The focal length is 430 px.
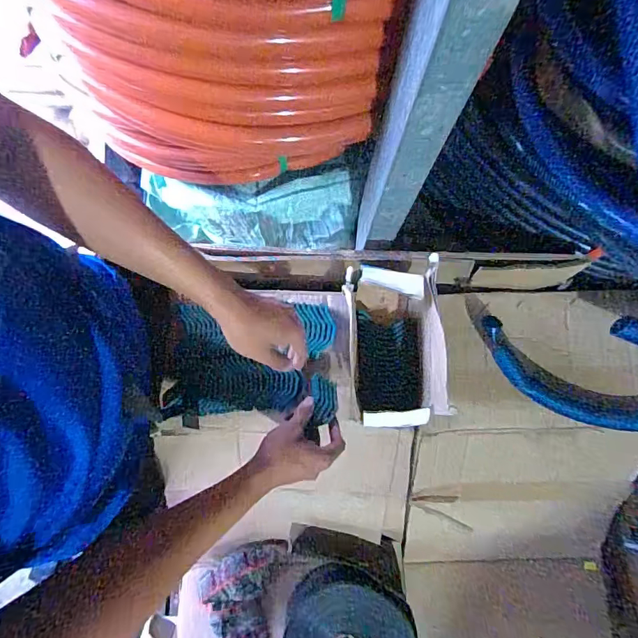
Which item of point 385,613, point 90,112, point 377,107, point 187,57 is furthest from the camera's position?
point 385,613

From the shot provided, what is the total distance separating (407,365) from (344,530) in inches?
14.73

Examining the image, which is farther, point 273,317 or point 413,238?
point 413,238

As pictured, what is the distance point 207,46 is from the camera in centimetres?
36.6

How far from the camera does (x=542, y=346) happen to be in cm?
67.6

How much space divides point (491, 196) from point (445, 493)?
1.576 ft

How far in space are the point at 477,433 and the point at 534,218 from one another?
325 millimetres

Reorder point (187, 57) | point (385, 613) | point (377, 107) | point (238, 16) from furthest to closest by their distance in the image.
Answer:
point (385, 613) → point (377, 107) → point (187, 57) → point (238, 16)

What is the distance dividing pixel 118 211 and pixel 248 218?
13.01 inches

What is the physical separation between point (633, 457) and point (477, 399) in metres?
0.30

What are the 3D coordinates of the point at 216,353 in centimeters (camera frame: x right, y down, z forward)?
(-15.2, 5.0, 63.7)

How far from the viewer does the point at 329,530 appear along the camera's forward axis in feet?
2.60

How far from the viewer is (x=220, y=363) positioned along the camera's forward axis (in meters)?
0.64

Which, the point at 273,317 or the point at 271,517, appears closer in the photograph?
the point at 273,317

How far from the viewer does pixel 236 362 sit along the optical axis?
63.9 centimetres

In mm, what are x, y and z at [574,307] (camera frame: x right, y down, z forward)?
(390, -18, 666)

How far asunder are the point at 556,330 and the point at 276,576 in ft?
2.06

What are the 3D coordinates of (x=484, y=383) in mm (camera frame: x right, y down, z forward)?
(243, 94, 639)

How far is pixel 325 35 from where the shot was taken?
1.176 feet

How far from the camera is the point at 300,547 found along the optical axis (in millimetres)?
791

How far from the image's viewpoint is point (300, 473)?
521 mm

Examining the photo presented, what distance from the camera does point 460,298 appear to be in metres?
0.68

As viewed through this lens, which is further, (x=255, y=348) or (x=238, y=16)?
(x=255, y=348)
